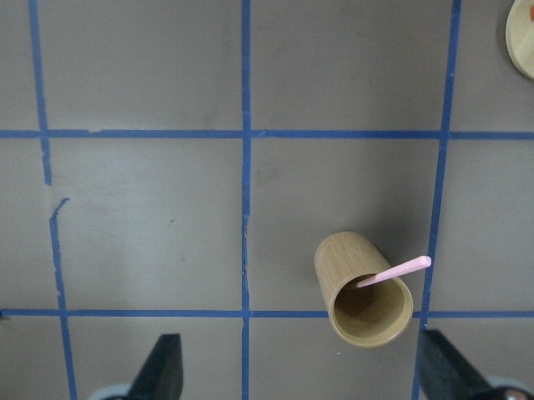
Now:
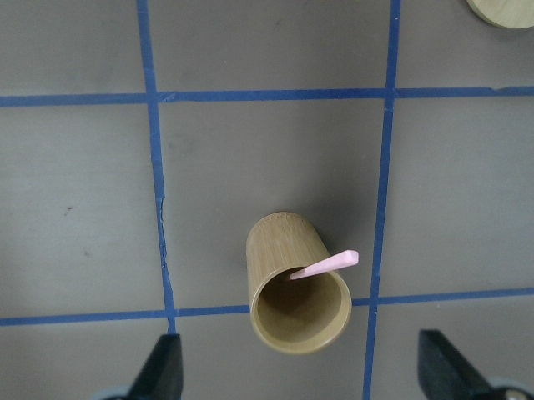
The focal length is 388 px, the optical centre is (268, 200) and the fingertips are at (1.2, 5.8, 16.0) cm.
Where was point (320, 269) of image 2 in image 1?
[393, 274]
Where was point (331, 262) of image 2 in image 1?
[405, 267]
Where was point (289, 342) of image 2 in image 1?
[358, 337]
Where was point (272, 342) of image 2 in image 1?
[345, 336]
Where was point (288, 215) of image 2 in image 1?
[353, 234]
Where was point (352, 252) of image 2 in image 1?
[427, 257]
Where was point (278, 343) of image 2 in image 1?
[350, 337]
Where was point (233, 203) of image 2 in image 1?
[305, 222]
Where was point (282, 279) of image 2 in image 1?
[350, 287]
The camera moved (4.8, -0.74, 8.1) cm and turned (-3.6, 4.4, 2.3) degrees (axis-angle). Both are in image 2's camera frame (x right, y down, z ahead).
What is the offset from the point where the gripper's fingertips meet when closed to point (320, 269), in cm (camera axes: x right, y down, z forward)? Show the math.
Same point in image 1: (393, 274)
Lens distortion: small
With the camera's turn undone = (393, 274) rotated by (3.6, -4.4, -2.3) degrees = (362, 243)
Parallax in x = 362 - 320 = 42 px
Pixels from centre = 362 - 268 = 94 px
Depth = (focal length * move right - pixels from centre * move ahead) / parallax = (388 * 4.8 - 94 * 8.1) / 42 = (1862.4 - 761.4) / 42 = 1101 / 42 = 26.2 cm
Right of the camera = (x - centre x) * depth / focal length = (320 - 268) * 26.2 / 388 = 3.5 cm
Down from the camera = (y - centre y) * depth / focal length = (269 - 200) * 26.2 / 388 = 4.7 cm
Offset = (right, down, depth) - fingertips = (3.5, 4.7, 26.2) - (1.2, 5.8, 16.0) = (2.3, -1.1, 10.2) cm
Is that point where the fingertips would close? no
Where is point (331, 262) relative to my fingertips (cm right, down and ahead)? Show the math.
Same point in image 1: (405, 267)
Lens distortion: small
With the camera's turn undone = (405, 267) rotated by (3.6, -4.4, -2.3) degrees = (373, 236)
Parallax in x = 373 - 331 = 42 px
Pixels from centre = 373 - 268 = 105 px
Depth = (focal length * move right - pixels from centre * move ahead) / parallax = (388 * 4.8 - 105 * 8.1) / 42 = (1862.4 - 850.5) / 42 = 1011.9 / 42 = 24.1 cm
Right of the camera = (x - centre x) * depth / focal length = (331 - 268) * 24.1 / 388 = 3.9 cm
Down from the camera = (y - centre y) * depth / focal length = (262 - 200) * 24.1 / 388 = 3.9 cm
Offset = (right, down, depth) - fingertips = (3.9, 3.9, 24.1) - (1.2, 5.8, 16.0) = (2.7, -1.9, 8.1) cm
Is that point where the fingertips would close? no
